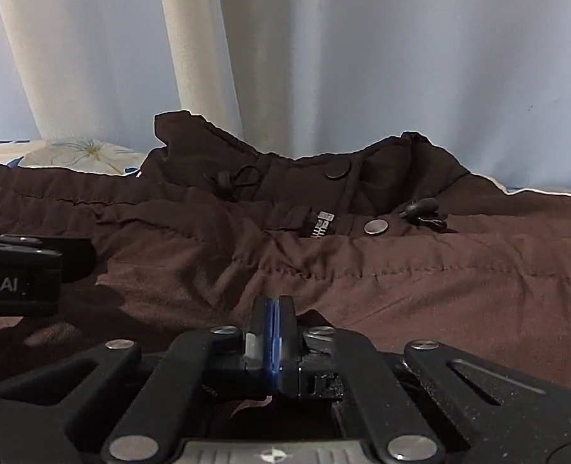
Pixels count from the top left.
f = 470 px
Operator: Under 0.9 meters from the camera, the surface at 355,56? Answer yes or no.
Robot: Yes.
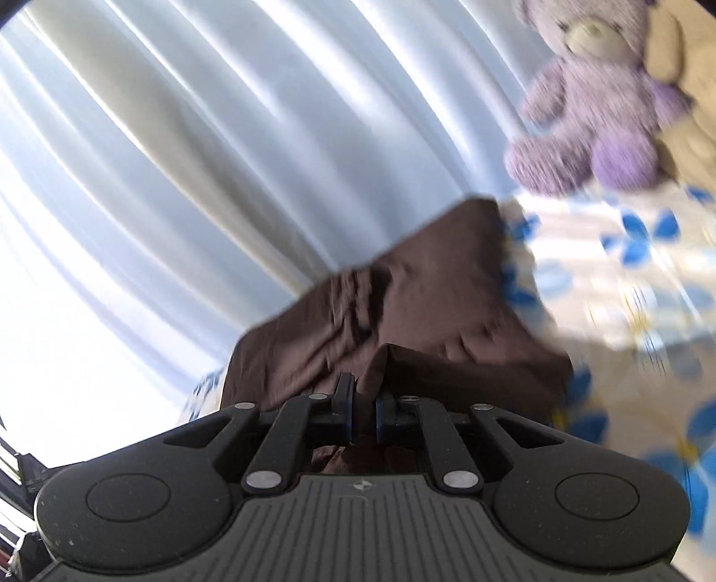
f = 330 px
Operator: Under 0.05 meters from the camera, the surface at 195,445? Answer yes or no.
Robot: No.
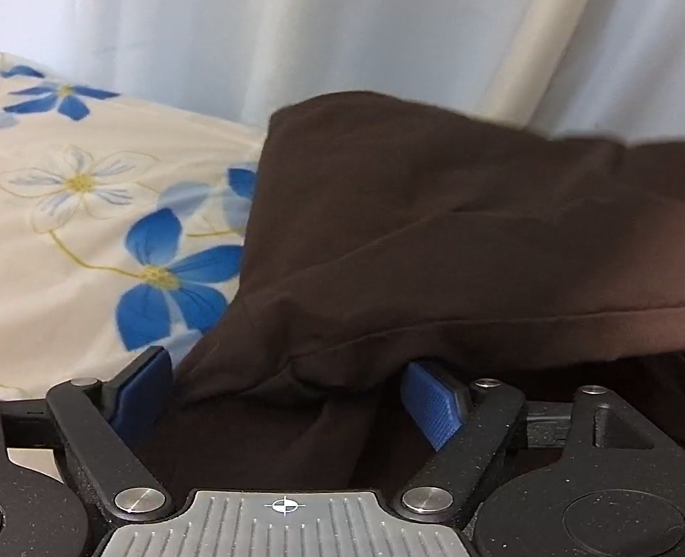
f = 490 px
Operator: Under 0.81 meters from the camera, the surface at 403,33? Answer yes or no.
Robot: Yes.
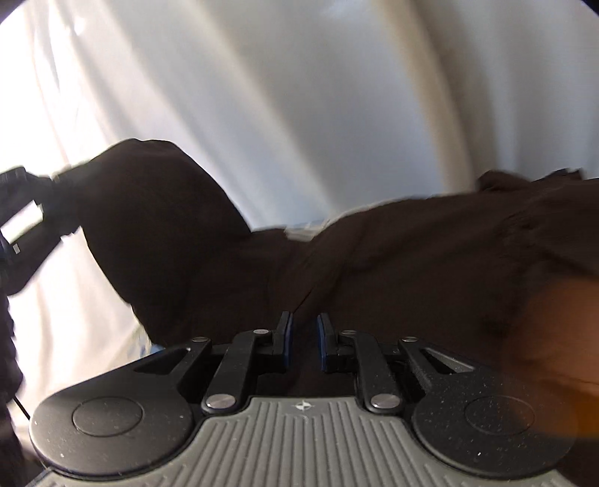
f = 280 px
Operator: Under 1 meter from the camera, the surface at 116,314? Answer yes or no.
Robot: Yes.
